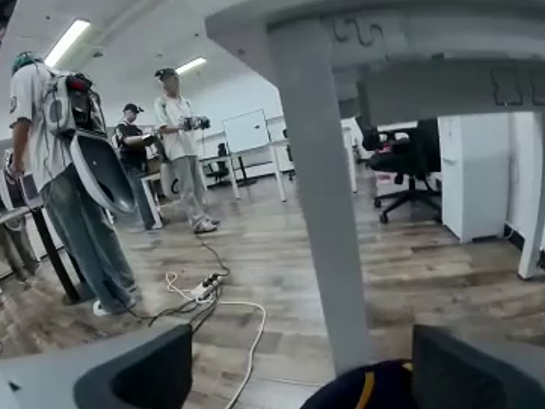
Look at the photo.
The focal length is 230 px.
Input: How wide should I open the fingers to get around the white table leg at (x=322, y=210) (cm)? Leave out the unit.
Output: 5.0
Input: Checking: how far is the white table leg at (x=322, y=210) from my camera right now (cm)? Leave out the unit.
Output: 21.6
